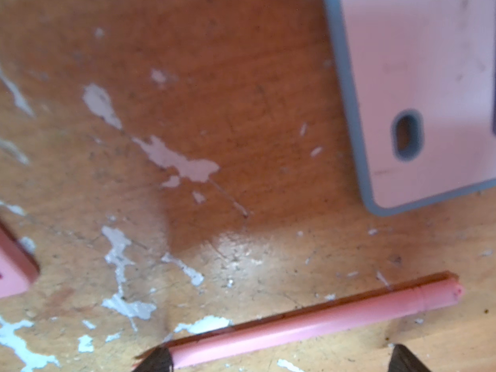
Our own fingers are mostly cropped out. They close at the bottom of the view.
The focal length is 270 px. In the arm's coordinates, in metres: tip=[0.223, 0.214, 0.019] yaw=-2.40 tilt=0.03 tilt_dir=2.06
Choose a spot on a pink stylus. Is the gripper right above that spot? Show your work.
Pink stylus: at (357, 310)
Going straight down, the gripper lands at: (284, 345)
Offset right in the picture ≈ 0.025 m
Offset up in the picture ≈ 0.018 m
Picture right, in the arm's axes = (cos(yaw), sin(yaw)) = (cos(-2.40), sin(-2.40)) = (-0.737, -0.675)
Picture up, in the arm's axes = (-sin(yaw), cos(yaw)) = (0.675, -0.737)
Move = offset right × picture right + offset up × picture up = 0.025 × (-0.737, -0.675) + 0.018 × (0.675, -0.737) = (-0.006, -0.030) m
New position = tip + move = (0.223, 0.214) + (-0.006, -0.030) = (0.217, 0.184) m
Length of the move = √((-0.006)² + (-0.030)²) = 0.031 m
Lined up (within 0.02 m)? 0.031 ≥ 0.02, so no
